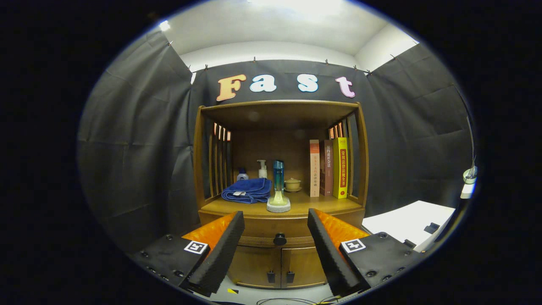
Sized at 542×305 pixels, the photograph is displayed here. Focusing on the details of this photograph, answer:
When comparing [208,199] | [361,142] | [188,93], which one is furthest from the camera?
[188,93]

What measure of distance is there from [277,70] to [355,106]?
1234 millimetres

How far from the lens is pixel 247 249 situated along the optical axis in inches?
14.30

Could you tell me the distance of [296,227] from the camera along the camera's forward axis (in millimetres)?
378

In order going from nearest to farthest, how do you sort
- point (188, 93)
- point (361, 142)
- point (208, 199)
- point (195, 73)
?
point (361, 142) → point (208, 199) → point (188, 93) → point (195, 73)

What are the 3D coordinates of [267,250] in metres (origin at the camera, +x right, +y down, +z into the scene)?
(-0.023, 0.350, 0.362)

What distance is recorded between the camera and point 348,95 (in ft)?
3.805

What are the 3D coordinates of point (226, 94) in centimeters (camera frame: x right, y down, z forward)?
(-47.4, -72.4, 118.0)

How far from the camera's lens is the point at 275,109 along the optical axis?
491 mm

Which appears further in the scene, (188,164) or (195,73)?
(195,73)

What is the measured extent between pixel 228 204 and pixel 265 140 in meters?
0.464

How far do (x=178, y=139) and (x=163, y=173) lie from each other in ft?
1.247

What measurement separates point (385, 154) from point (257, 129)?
4.032ft

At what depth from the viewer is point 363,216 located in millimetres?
364

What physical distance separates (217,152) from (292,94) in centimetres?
96.9

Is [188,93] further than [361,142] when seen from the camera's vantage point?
Yes

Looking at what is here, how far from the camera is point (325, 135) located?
2.552 ft

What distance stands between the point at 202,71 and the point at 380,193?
103.08 inches

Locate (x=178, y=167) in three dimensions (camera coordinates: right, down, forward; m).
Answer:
(-0.789, 0.093, 0.935)

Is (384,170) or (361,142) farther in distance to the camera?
(384,170)

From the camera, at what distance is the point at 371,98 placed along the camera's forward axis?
1149 mm

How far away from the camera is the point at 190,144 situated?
1095mm

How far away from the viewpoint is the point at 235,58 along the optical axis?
1.343 meters
